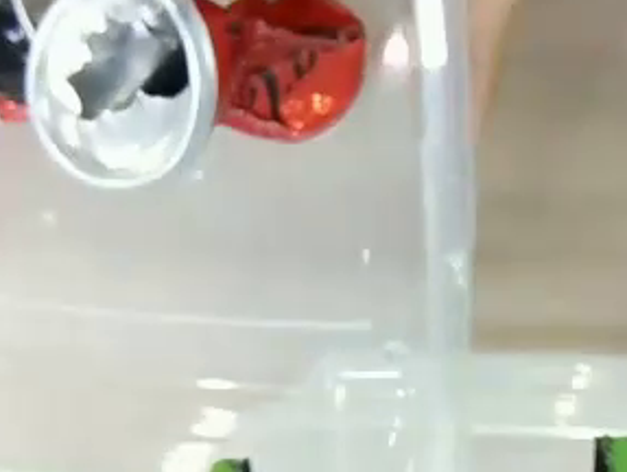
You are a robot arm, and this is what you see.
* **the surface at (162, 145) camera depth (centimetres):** 19.5
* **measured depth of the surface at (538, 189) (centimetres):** 40.2
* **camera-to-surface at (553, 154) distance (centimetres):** 39.2
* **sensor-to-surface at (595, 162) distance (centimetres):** 38.8
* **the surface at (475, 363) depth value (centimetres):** 44.5
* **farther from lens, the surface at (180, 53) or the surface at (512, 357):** surface at (512, 357)
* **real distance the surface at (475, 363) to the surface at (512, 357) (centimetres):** 2.2
